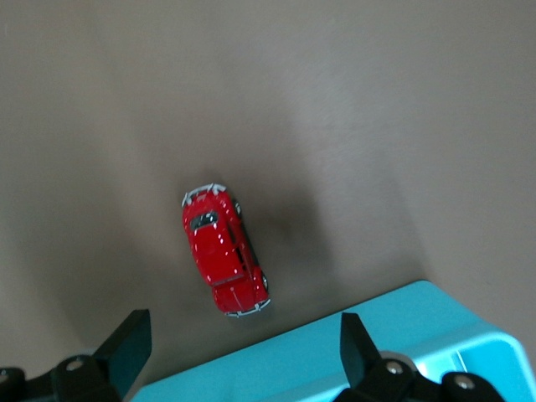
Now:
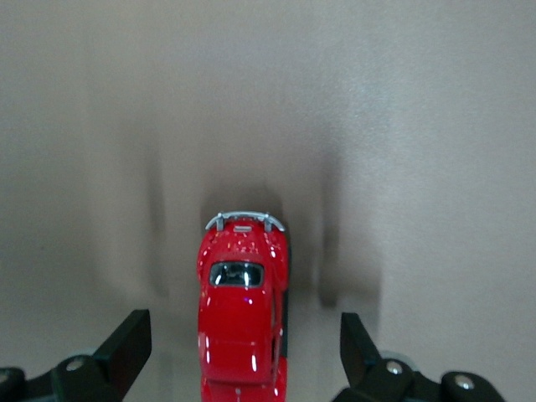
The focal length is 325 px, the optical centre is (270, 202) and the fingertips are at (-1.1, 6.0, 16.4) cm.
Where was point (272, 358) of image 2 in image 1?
[241, 260]
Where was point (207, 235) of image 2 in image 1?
[184, 209]
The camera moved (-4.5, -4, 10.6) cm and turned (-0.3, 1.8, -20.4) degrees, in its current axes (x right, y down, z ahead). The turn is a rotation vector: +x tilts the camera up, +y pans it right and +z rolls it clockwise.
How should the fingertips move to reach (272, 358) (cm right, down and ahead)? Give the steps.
Match in image 1: (241, 260)
Lens distortion: small
Corrected for the turn = (241, 260) rotated by (0.3, -1.8, 20.4) degrees = (213, 243)
Parallax in y = 243 - 358 = -115 px
Pixels from centre = 243 - 202 = 41 px
Depth = (focal length * move down - pixels from centre * move ahead) / parallax = (325 * (-4) - 41 * 10.6) / (-115) = (-1300 - 434.6) / (-115) = -1734.6 / (-115) = 15.1 cm
Right of the camera = (x - centre x) * depth / focal length = (272 - 270) * 15.1 / 325 = 0.1 cm
Down from the camera = (y - centre y) * depth / focal length = (358 - 202) * 15.1 / 325 = 7.2 cm
From the fingertips = (right, down, depth) - fingertips = (0.1, 7.2, 15.1) - (-1.1, 6.0, 16.4) = (1.2, 1.2, -1.3) cm
Between the fingers? maybe
